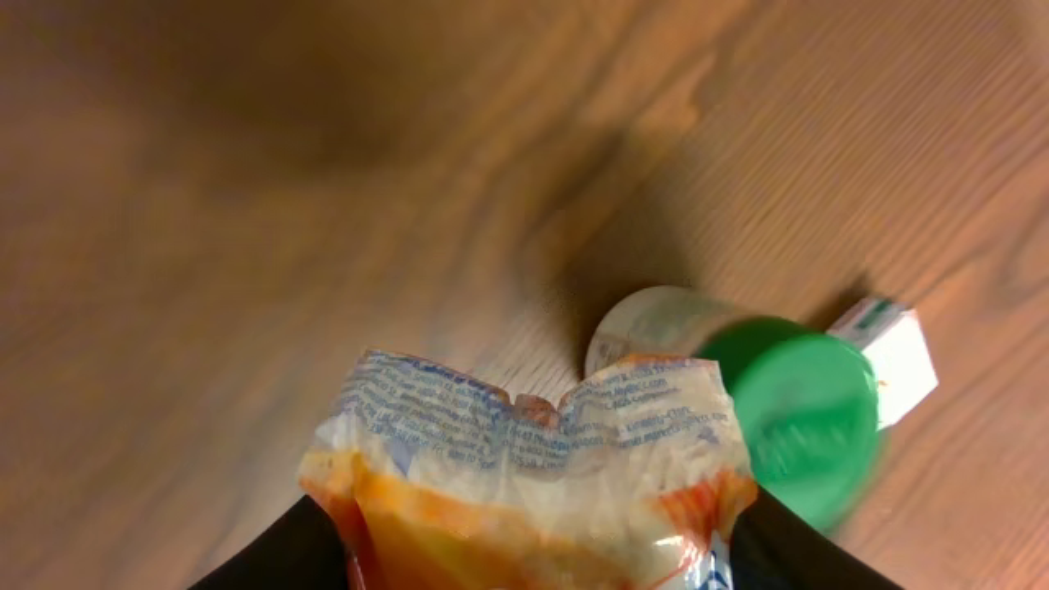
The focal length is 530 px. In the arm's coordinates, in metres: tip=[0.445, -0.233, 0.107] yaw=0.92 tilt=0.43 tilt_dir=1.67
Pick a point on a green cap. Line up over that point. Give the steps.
Green cap: at (795, 371)
Spot straight below the gripper: (518, 488)
Offset right in the image ≈ 0.095 m
Offset up in the image ≈ 0.003 m
Image right, in the arm's axes = (cos(yaw), sin(yaw)) = (cos(0.92), sin(0.92)) = (0.606, 0.796)
Image up, in the arm's axes = (-sin(yaw), cos(yaw)) = (-0.796, 0.606)
Move = offset right × image right + offset up × image up = 0.095 × (0.606, 0.796) + 0.003 × (-0.796, 0.606) = (0.055, 0.077) m
Goal = tip + move = (0.445, -0.233) + (0.055, 0.077) = (0.500, -0.156) m
Distance to move = √(0.055² + 0.077²) = 0.095 m
Lined up before moving (within 0.02 m)? 0.095 ≥ 0.02, so no
